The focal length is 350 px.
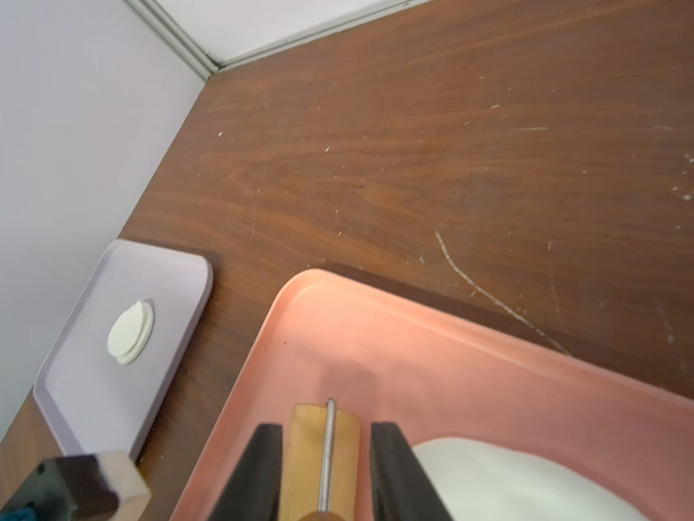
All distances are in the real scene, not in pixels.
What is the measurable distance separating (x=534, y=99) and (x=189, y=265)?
0.361 m

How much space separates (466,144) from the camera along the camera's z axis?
275 mm

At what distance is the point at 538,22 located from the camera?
291 mm

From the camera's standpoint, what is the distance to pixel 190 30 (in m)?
0.588

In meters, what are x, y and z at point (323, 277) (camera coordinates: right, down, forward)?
(-0.019, 0.012, 0.278)

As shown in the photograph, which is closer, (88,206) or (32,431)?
(32,431)

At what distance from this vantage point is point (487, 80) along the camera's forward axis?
292mm

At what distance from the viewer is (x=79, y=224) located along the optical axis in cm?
54.5

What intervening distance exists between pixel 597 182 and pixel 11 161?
690 millimetres

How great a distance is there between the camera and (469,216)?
0.248 m

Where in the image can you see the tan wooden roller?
[325,448]

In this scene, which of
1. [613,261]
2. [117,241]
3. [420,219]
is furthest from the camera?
[117,241]

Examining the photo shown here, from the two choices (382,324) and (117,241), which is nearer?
(382,324)

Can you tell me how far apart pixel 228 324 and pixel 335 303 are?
0.388 ft

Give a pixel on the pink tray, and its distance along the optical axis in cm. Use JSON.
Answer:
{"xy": [499, 360], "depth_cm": 20.0}

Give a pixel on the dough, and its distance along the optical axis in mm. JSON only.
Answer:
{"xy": [527, 492], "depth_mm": 171}

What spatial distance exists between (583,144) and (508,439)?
0.167m

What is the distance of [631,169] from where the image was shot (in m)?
0.210

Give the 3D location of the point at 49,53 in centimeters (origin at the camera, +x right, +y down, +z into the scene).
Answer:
(-45.2, -29.2, 47.9)

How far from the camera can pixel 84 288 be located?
56.3 cm
